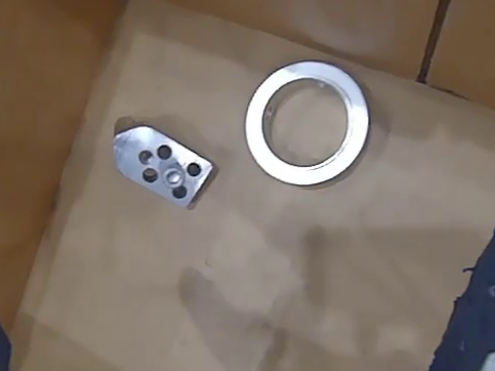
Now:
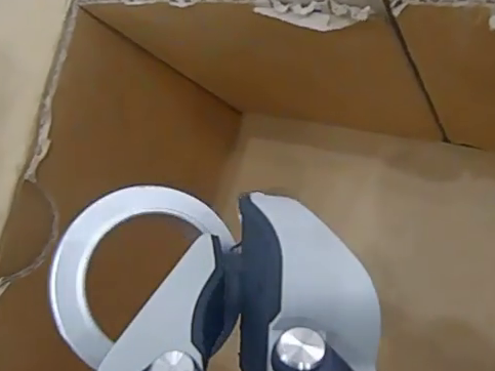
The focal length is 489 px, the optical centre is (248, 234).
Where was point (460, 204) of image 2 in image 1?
[430, 174]
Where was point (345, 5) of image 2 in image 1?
out of view
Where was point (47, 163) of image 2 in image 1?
out of view
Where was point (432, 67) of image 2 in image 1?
out of view
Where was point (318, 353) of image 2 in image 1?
moved
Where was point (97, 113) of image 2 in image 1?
out of view
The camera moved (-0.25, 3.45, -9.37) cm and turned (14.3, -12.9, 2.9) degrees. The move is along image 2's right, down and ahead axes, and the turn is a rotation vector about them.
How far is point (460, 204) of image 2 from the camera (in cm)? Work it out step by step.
Match in image 1: (430, 174)
Lens distortion: too large to triangulate
Estimated depth ≈ 26.9 cm
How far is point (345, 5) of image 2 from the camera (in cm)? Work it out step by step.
Match in image 1: out of view, so can't triangulate
Estimated depth ≈ 15.7 cm
